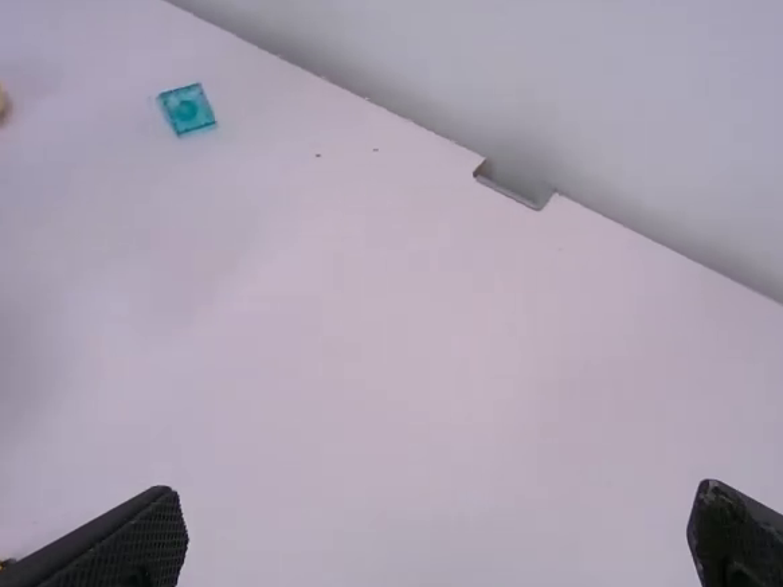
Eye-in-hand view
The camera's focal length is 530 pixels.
Q: How far off is the teal block from whoever took this picture? Reply in plain English.
A: The camera depth at the teal block is 41.7 cm.
Q: Would you say the teal block is left or right of the gripper? Reply in plain English.
A: In this image, the teal block sits on the gripper's left.
